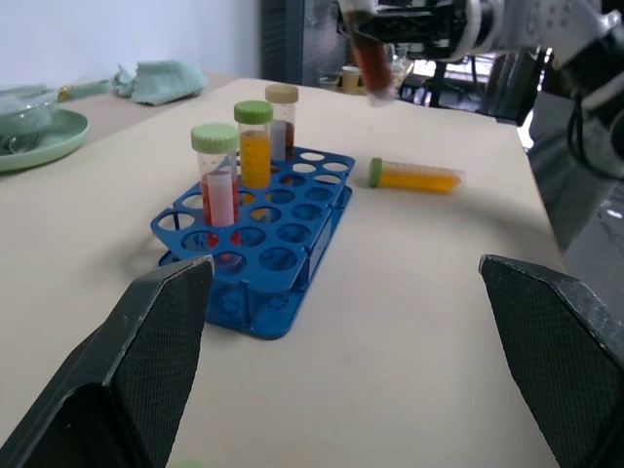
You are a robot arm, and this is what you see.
Is the spot at (279, 366) nearer than 58 centimetres to the camera or not?
a: Yes b: No
a
Order the spot at (533, 350) and the spot at (316, 151) by distance to the camera: which is closest?
a: the spot at (316, 151) b: the spot at (533, 350)
b
Give me the depth of the spot at (163, 64).
a: 387.8 centimetres b: 218.4 centimetres c: 69.3 centimetres d: 123.0 centimetres
c
I want to know how far the spot at (608, 403) is from the camera.
a: 11.9 centimetres b: 6.1 centimetres
b
Can you tell how much farther the camera is from the spot at (443, 219) than from the spot at (471, 28)?
a: 3.7 centimetres b: 8.2 centimetres c: 1.7 centimetres
b
Between the spot at (533, 350) and the spot at (471, 28), what's the distance?
a: 34.8 centimetres b: 16.6 centimetres
a
how far away is the spot at (163, 64) from the spot at (608, 403)
a: 42.4 centimetres b: 78.5 centimetres c: 145.3 centimetres
b
